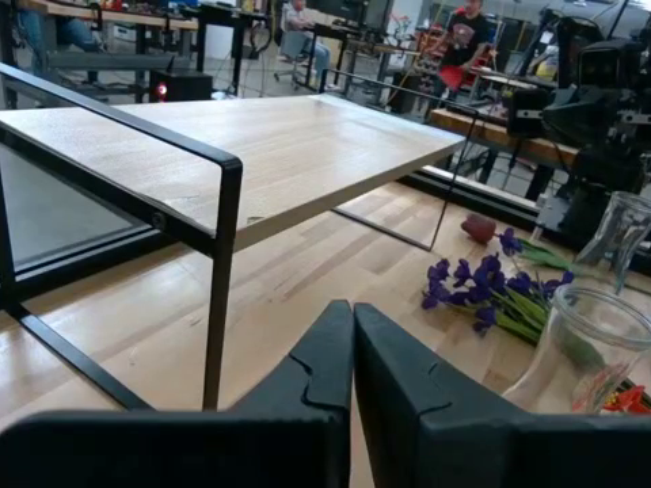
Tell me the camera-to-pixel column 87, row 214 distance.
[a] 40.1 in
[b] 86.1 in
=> b
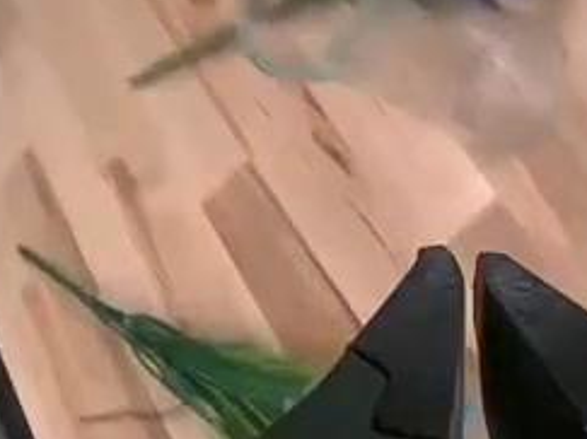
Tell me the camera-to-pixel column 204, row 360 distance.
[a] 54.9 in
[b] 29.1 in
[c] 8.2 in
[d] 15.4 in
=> d
